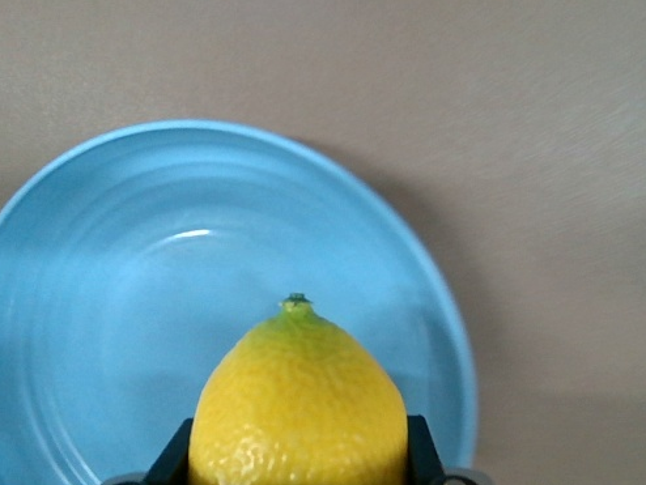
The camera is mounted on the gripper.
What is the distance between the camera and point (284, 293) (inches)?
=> The depth is 7.8 inches.
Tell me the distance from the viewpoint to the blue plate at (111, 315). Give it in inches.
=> Roughly 8.5 inches from the viewpoint.
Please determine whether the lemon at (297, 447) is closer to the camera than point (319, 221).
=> Yes
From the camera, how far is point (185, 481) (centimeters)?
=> About 12.8 centimeters.
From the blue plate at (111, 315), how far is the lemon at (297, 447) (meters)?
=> I'd say 0.131 meters.
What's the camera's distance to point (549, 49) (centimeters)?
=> I'd estimate 17.1 centimeters.
